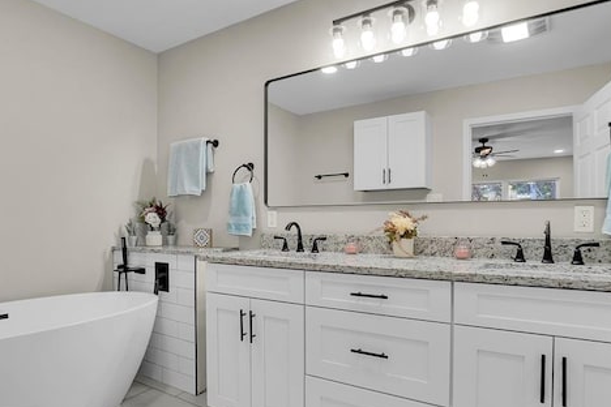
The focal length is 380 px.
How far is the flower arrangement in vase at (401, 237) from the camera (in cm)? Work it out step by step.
Opposite edges: (408, 212), (394, 255)
True size ≈ 23.5 cm
Size in the image = √((408 − 394)² + (255 − 212)²) = 45 px
Distance = focal length × true size / size in the image = 380 × 23.5 / 45 = 198.4 cm
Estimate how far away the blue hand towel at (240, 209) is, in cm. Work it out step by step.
Opposite edges: (242, 182), (242, 235)
True size ≈ 37.5 cm
Size in the image = 235 − 182 = 53 px
Distance = focal length × true size / size in the image = 380 × 37.5 / 53 = 268.9 cm
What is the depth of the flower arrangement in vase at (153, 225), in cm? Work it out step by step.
Opposite edges: (153, 197), (153, 246)
True size ≈ 38.5 cm
Size in the image = 246 − 197 = 49 px
Distance = focal length × true size / size in the image = 380 × 38.5 / 49 = 298.6 cm
